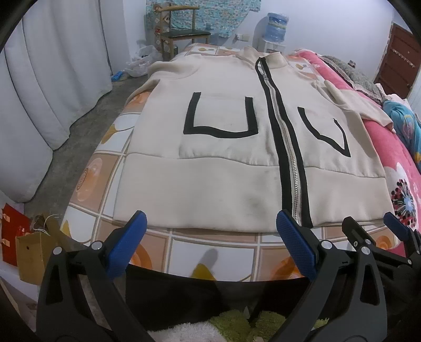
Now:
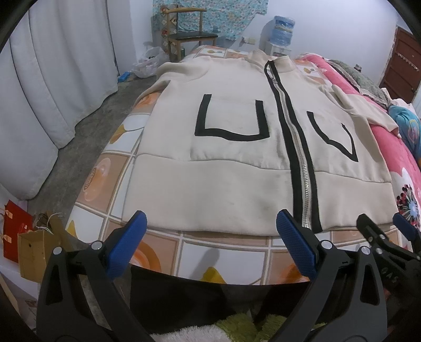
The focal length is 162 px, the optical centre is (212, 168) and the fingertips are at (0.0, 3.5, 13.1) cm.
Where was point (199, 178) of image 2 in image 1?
[188, 175]
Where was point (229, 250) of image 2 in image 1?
[219, 247]
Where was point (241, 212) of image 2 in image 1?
[231, 209]
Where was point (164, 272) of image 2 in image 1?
[157, 270]
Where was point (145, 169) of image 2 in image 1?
[135, 168]
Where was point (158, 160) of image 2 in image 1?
[147, 158]
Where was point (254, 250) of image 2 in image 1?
[243, 246]
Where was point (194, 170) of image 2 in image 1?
[184, 168]
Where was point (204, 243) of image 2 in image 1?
[193, 240]
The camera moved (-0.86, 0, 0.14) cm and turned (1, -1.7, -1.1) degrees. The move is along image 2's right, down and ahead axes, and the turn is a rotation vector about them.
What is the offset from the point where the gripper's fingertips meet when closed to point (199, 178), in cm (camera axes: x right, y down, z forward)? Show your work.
Match in image 1: (188, 175)
Lens distortion: small
With the camera's turn undone = (188, 175) rotated by (-1, 1.7, 1.1) degrees = (193, 177)
Shift in x = 193 - 199 = -6 px, too small to triangulate
Estimated depth ≈ 19.9 cm
Right of the camera = (x - centre x) · depth / focal length = (199 - 212) · 19.9 / 162 = -1.6 cm
Down from the camera = (y - centre y) · depth / focal length = (178 - 168) · 19.9 / 162 = 1.2 cm
From the fingertips = (right, down, depth) - fingertips = (-1.6, 1.2, 19.9) - (0.0, 3.5, 13.1) = (-1.6, -2.3, 6.8) cm
Between the fingers? no
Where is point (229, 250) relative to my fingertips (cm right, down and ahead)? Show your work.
Match in image 1: (219, 247)
Lens distortion: small
With the camera's turn undone = (219, 247) rotated by (-1, 1.7, 1.1) degrees = (222, 251)
Shift in x = 222 - 229 = -7 px, too small to triangulate
Estimated depth ≈ 16.0 cm
Right of the camera ≈ 1.9 cm
Down from the camera ≈ 9.0 cm
From the fingertips = (right, down, depth) - fingertips = (1.9, 9.0, 16.0) - (0.0, 3.5, 13.1) = (1.9, 5.5, 2.9) cm
Between the fingers? no
